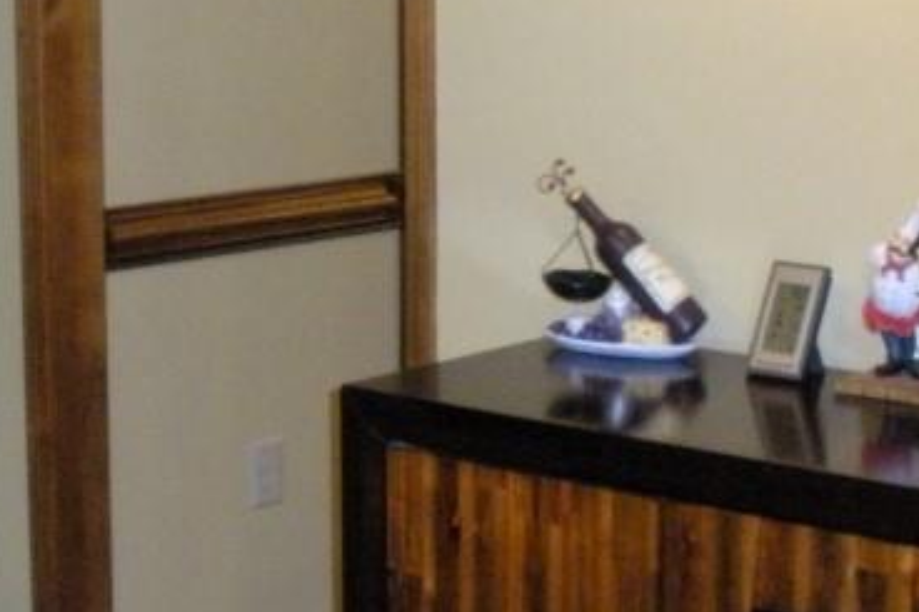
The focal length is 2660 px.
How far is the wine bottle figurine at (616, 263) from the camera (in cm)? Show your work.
Endpoints: (544, 179), (703, 330)
True span: about 28.8 cm
Apparent span = sqrt((703 - 544)^2 + (330 - 179)^2) = 219 px
Distance = focal length * true span / apparent span = 2660 * 28.8 / 219 = 349.8 cm
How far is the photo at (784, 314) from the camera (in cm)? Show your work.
Endpoints: (797, 261), (778, 382)
True span: about 15.2 cm
Apparent span = sqrt((797 - 778)^2 + (382 - 261)^2) = 122 px
Distance = focal length * true span / apparent span = 2660 * 15.2 / 122 = 331.4 cm
